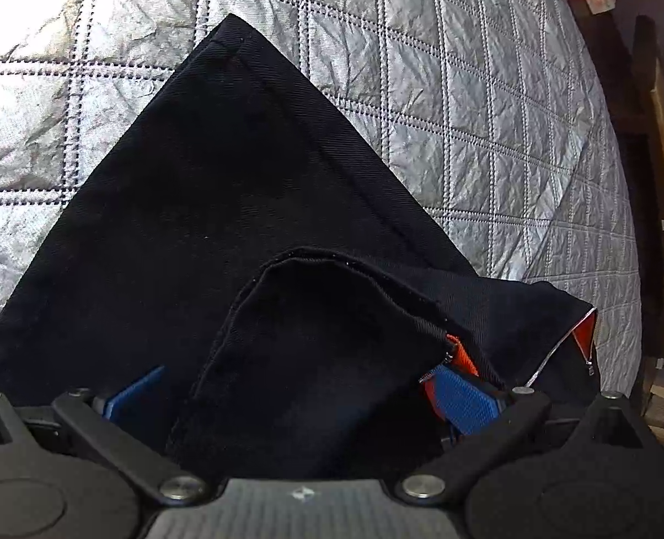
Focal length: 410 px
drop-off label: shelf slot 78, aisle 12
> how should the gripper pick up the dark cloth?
pinch a folded edge gently and lift slowly, keeping clear of the zipper so it doesn't snag.
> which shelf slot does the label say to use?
the label says shelf slot 78.
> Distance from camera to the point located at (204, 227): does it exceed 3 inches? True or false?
True.
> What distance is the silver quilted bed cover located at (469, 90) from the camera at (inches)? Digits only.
9.7
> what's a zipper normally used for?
opening and closing clothes or pockets
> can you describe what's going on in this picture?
a dark piece of fabric, probably clothing, is lying on a silvery quilted surface. part of it is folded over, and there are bits of orange and a zipper showing on the right. a gripper with blue pads is at the bottom of the view, right by the cloth.
